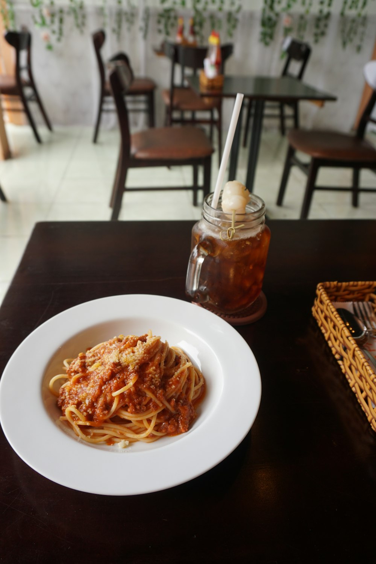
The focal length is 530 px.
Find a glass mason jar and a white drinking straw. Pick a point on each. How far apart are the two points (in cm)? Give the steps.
Glass mason jar: pixel (228, 256), depth ≈ 59.1 cm
White drinking straw: pixel (227, 148), depth ≈ 54.5 cm
Difference in the image plane ≈ 10.9 cm
Depth difference = 59.1 − 54.5 = 4.6 cm
Distance = √(difference in the image plane² + depth difference²) = √(10.9² + 4.6²) = 11.8 cm
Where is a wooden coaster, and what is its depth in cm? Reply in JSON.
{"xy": [244, 314], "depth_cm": 63.8}
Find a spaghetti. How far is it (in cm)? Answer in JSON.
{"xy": [129, 391], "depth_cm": 49.8}
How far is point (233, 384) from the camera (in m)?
0.502
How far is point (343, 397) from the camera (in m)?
0.545
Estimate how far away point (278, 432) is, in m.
0.510
